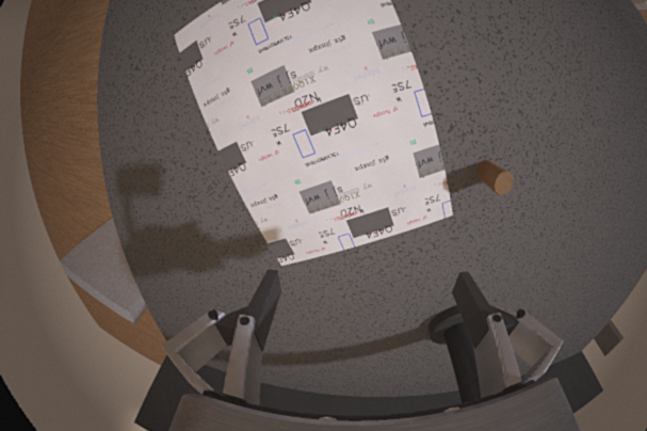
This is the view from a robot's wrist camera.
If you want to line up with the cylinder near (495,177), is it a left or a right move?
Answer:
right
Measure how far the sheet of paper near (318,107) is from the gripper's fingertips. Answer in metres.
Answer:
0.158 metres
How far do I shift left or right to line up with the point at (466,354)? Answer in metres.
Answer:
right: 0.154 metres
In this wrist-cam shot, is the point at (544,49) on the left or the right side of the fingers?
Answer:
right
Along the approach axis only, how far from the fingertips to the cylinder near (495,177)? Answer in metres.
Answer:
0.094 metres
